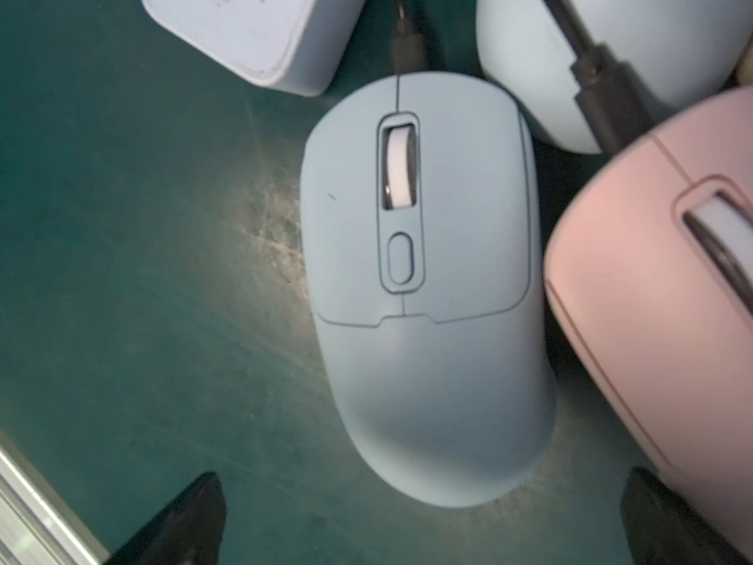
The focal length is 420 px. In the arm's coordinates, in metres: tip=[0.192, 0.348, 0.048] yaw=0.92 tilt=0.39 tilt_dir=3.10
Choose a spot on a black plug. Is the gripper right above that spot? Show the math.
Black plug: at (407, 45)
Where the gripper would land: (418, 500)
Error right in the picture: about -0.008 m
Error up in the picture: about 0.101 m
Picture right, in the arm's axes = (cos(yaw), sin(yaw)) = (cos(0.92), sin(0.92)) = (0.606, 0.796)
Picture up, in the arm's axes = (-sin(yaw), cos(yaw)) = (-0.796, 0.606)
Move = error right * picture right + error up * picture up = -0.008 * (0.606, 0.796) + 0.101 * (-0.796, 0.606) = (-0.085, 0.055) m
Goal = tip + move = (0.192, 0.348) + (-0.085, 0.055) = (0.107, 0.403) m
Distance to move = sqrt((-0.085)^2 + 0.055^2) = 0.101 m
Lined up (within 0.02 m)? 0.101 >= 0.02, so no
